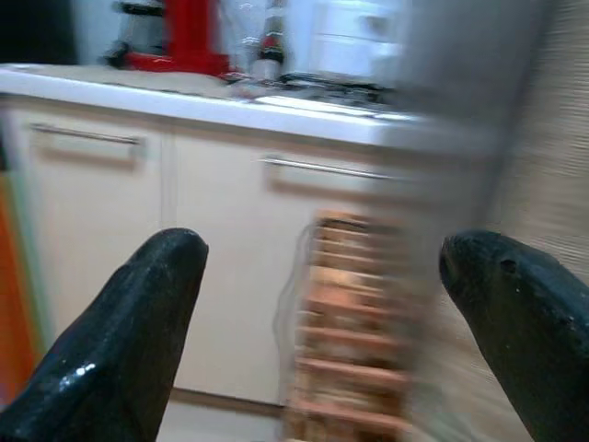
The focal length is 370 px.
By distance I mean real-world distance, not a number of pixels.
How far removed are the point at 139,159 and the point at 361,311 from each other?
500 mm

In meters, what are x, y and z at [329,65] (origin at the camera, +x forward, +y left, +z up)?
(0.887, -0.085, 0.365)

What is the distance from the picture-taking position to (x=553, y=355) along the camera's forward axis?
0.211 feet

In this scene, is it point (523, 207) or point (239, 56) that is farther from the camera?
point (239, 56)

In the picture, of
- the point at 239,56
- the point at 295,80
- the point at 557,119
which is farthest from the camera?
the point at 239,56

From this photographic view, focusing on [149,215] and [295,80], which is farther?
[295,80]

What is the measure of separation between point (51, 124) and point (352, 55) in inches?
25.41

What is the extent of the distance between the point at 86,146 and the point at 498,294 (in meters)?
0.765

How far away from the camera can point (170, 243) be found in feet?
0.275

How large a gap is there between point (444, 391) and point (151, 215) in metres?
0.647

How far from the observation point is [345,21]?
84.5 cm

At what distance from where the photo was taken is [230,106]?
619 millimetres

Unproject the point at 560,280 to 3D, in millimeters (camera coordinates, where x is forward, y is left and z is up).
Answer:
(68, -49, -11)

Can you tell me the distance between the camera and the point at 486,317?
8.3cm

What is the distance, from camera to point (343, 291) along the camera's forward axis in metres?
0.442

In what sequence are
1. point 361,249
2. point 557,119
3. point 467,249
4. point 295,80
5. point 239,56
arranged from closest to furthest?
1. point 467,249
2. point 557,119
3. point 361,249
4. point 295,80
5. point 239,56

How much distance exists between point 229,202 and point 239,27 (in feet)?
1.957

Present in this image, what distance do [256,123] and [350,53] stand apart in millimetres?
376

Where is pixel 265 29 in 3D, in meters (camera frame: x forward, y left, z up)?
(1.009, 0.080, 0.517)

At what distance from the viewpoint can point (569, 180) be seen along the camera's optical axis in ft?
0.518

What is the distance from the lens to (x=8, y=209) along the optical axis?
0.747 m

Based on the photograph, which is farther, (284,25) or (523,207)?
(284,25)

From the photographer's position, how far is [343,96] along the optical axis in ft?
2.436
